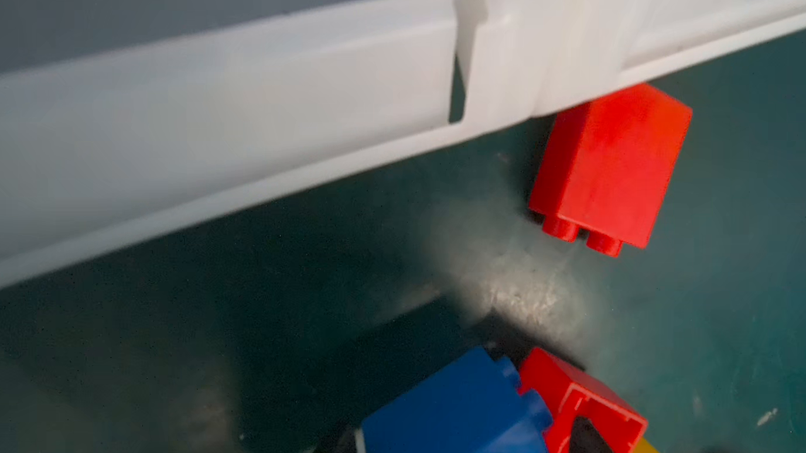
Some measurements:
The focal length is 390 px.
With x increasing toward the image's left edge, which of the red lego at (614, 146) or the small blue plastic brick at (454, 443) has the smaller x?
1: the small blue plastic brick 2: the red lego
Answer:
2
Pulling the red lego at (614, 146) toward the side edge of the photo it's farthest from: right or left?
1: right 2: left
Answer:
2
